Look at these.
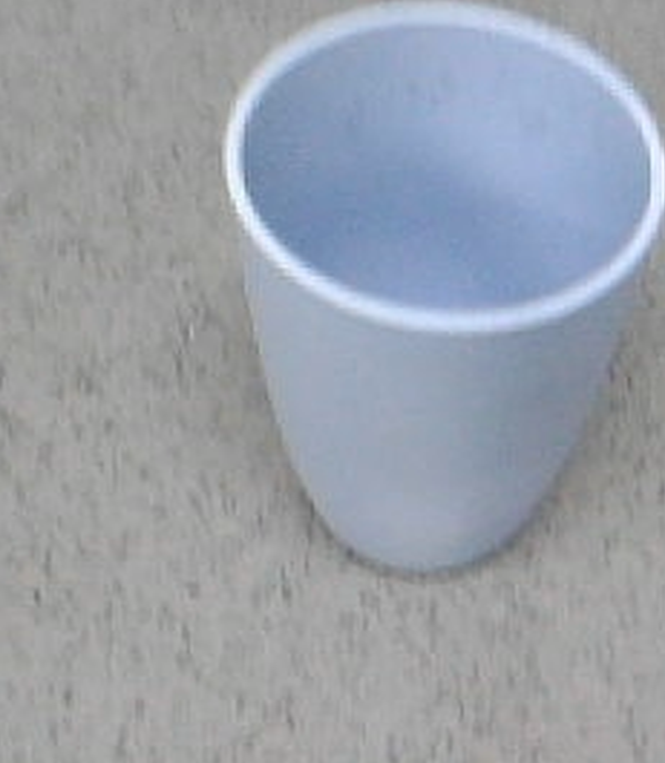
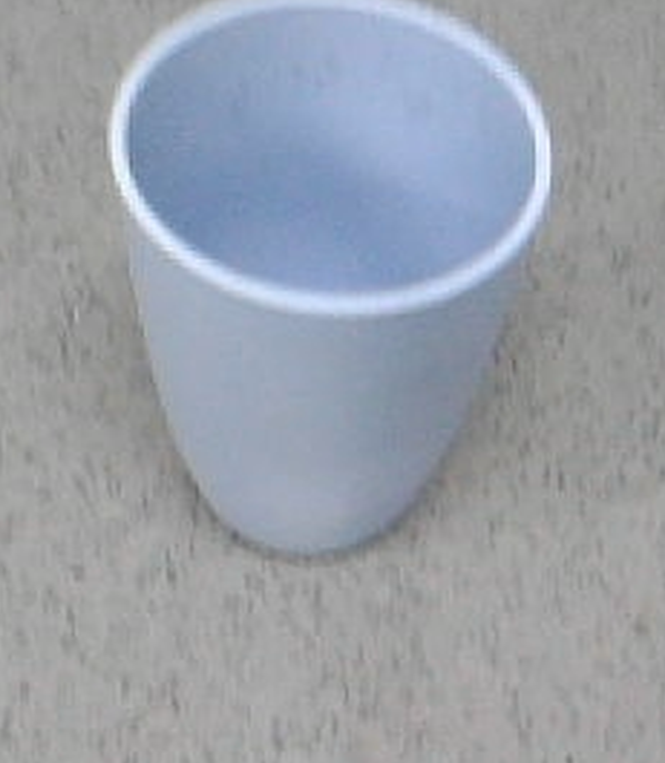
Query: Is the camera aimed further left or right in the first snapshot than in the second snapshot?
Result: left
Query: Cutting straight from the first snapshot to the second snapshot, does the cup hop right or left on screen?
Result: left
